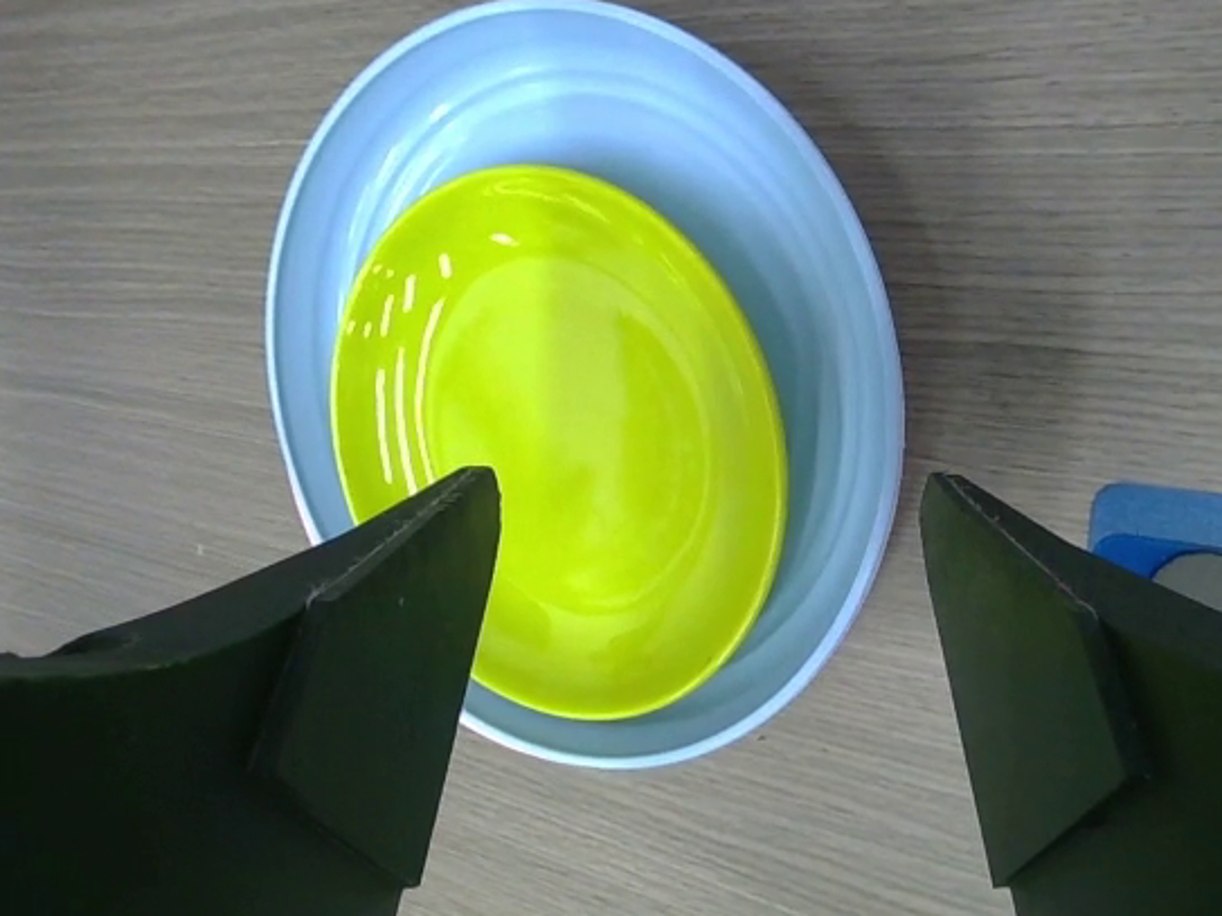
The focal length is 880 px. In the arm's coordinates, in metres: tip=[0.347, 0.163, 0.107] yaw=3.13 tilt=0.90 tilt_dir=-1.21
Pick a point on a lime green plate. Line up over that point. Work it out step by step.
Lime green plate: at (541, 334)
Spot straight below the gripper: (825, 446)
Offset right in the picture ≈ -0.082 m
Offset up in the picture ≈ 0.026 m
Picture right, in the arm's axes = (cos(yaw), sin(yaw)) = (cos(3.13), sin(3.13)) = (-1.000, 0.012)
Picture up, in the arm's axes = (-sin(yaw), cos(yaw)) = (-0.012, -1.000)
Move = offset right × picture right + offset up × picture up = -0.082 × (-1.000, 0.012) + 0.026 × (-0.012, -1.000) = (0.082, -0.027) m
Target = tip + move = (0.347, 0.163) + (0.082, -0.027) = (0.429, 0.136) m
Length of the move = √(0.082² + (-0.027)²) = 0.086 m
Lined up before the move (within 0.02 m)? 0.086 ≥ 0.02, so no
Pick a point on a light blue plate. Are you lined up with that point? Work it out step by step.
Light blue plate: at (590, 86)
Spot straight below the gripper: (825, 446)
Offset right in the picture ≈ -0.062 m
Offset up in the picture ≈ 0.088 m
Picture right, in the arm's axes = (cos(yaw), sin(yaw)) = (cos(3.13), sin(3.13)) = (-1.000, 0.012)
Picture up, in the arm's axes = (-sin(yaw), cos(yaw)) = (-0.012, -1.000)
Move = offset right × picture right + offset up × picture up = -0.062 × (-1.000, 0.012) + 0.088 × (-0.012, -1.000) = (0.061, -0.089) m
Target = tip + move = (0.347, 0.163) + (0.061, -0.089) = (0.408, 0.074) m
Length of the move = √(0.061² + (-0.089)²) = 0.108 m
Lined up (within 0.02 m)? 0.108 ≥ 0.02, so no
